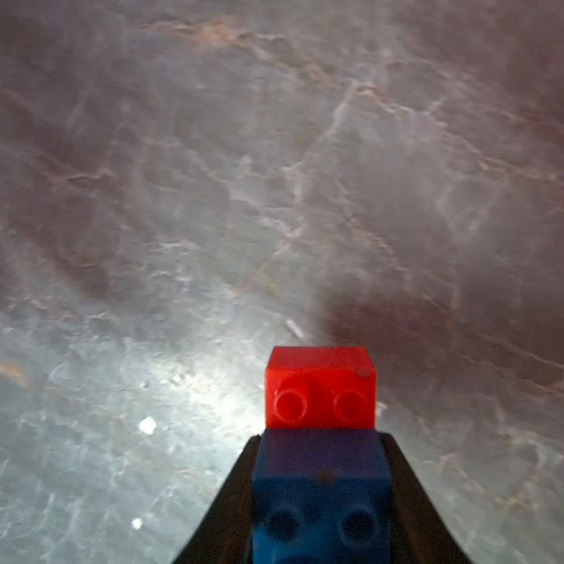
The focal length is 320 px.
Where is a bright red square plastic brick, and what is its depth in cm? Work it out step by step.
Pixel: (320, 380)
Opposite edges: (265, 387), (375, 387)
Size in the image = 375 - 265 = 110 px
Real size ~ 3.1 cm
Distance = focal length * real size / size in the image = 320 * 3.1 / 110 = 9.0 cm
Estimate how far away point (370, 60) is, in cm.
12.8
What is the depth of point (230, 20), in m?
0.13
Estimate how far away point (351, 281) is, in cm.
13.3
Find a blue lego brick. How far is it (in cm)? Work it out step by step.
Pixel: (320, 471)
Opposite edges: (253, 496), (391, 496)
Size in the image = 391 - 253 = 138 px
Real size ~ 3.2 cm
Distance = focal length * real size / size in the image = 320 * 3.2 / 138 = 7.4 cm
